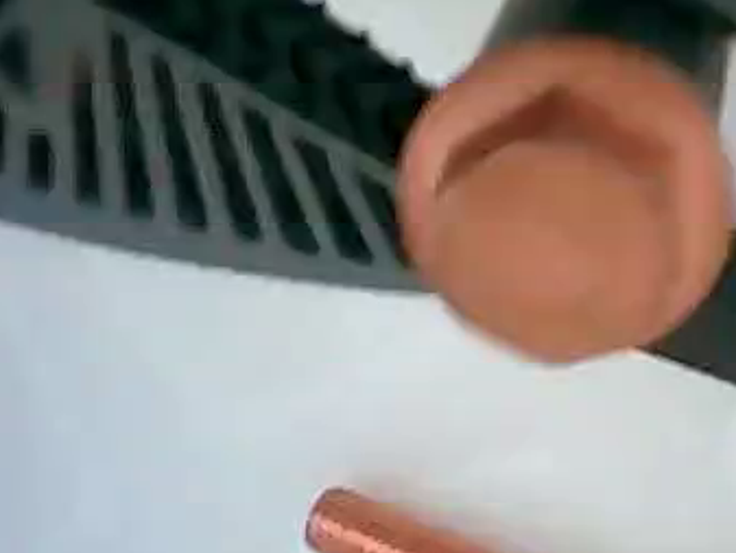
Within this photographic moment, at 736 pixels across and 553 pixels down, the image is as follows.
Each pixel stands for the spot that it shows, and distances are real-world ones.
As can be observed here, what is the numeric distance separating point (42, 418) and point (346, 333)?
0.074 m

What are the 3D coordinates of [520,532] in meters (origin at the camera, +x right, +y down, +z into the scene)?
(0.037, 0.063, 0.239)

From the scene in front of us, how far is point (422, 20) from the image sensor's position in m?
0.222

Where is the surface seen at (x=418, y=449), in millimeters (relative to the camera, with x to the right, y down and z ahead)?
(12, 43, 246)

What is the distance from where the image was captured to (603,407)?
247 millimetres

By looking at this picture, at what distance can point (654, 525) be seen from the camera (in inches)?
9.38

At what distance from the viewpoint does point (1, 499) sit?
0.244m

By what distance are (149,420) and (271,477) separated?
0.033 m

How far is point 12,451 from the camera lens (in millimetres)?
248

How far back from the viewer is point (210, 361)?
0.829 feet

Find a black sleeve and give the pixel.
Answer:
[599,12]

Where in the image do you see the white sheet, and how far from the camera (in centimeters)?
(66, 534), 24.2 centimeters

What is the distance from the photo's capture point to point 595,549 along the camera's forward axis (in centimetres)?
23.7

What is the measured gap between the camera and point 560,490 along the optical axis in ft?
0.792

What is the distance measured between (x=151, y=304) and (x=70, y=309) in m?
0.019
